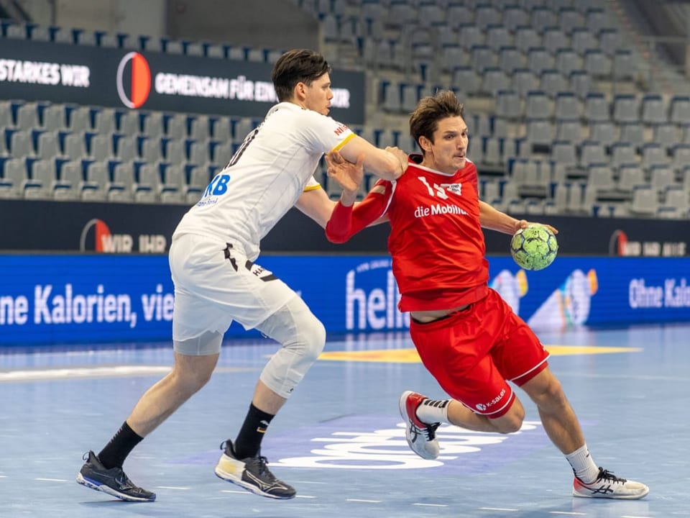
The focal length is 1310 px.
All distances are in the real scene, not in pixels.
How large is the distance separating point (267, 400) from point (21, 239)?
10.7m

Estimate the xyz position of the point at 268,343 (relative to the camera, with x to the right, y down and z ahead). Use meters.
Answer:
(-0.98, 1.08, 16.78)

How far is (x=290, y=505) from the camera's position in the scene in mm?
6254

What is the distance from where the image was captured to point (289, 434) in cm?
873

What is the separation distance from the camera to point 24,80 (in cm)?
2147

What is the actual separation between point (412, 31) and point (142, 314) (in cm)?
1452

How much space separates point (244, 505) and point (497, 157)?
20.8 meters

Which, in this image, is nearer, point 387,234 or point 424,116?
point 424,116

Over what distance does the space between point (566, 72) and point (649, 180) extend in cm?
358

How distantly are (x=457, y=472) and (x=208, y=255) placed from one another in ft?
7.01

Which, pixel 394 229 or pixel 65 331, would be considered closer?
pixel 394 229

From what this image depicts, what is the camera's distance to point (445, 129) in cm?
641

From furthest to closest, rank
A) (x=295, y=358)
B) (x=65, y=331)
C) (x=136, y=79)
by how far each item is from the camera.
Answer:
(x=136, y=79)
(x=65, y=331)
(x=295, y=358)

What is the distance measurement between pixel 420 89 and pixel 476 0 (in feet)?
13.7

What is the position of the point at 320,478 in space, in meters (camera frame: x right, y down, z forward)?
(-0.13, 1.17, 7.00)

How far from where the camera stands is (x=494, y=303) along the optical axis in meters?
6.48

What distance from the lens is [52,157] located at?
2073 cm

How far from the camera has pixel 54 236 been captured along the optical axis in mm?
16375

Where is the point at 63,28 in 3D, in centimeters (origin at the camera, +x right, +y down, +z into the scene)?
(-550, -450, 2567)

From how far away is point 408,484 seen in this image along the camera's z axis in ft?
22.6

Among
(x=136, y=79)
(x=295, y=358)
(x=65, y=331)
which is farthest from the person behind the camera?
(x=136, y=79)

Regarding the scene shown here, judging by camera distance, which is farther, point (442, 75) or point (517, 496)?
point (442, 75)

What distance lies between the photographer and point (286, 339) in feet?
19.9
